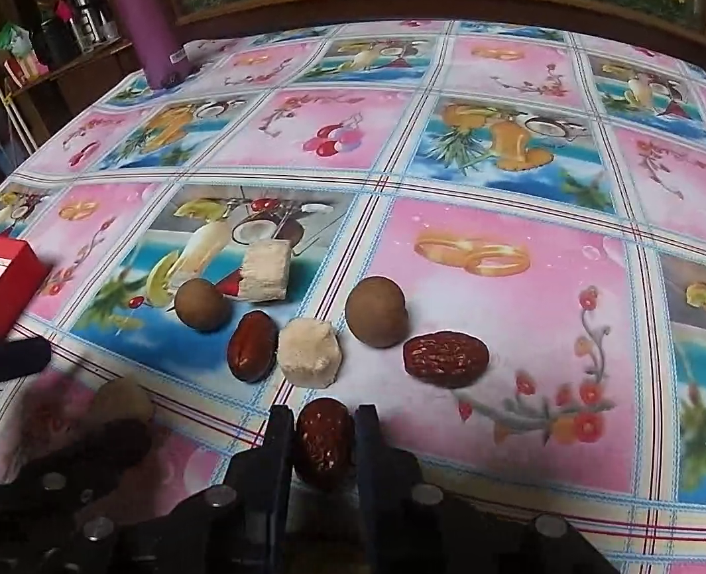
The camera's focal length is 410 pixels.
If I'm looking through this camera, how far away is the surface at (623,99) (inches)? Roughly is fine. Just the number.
11
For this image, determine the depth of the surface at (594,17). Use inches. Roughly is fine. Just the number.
31
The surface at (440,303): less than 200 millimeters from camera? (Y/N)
Y.
